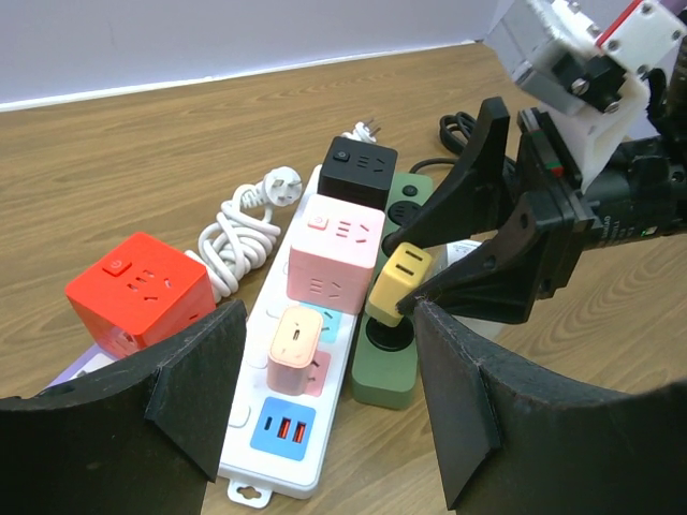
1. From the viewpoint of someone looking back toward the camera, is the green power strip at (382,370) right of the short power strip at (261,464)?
no
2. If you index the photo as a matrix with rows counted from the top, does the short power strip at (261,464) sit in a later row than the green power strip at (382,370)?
yes
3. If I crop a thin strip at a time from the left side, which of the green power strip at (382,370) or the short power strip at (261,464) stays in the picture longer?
the green power strip
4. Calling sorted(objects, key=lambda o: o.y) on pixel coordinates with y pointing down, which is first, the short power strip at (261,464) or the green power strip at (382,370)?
the green power strip
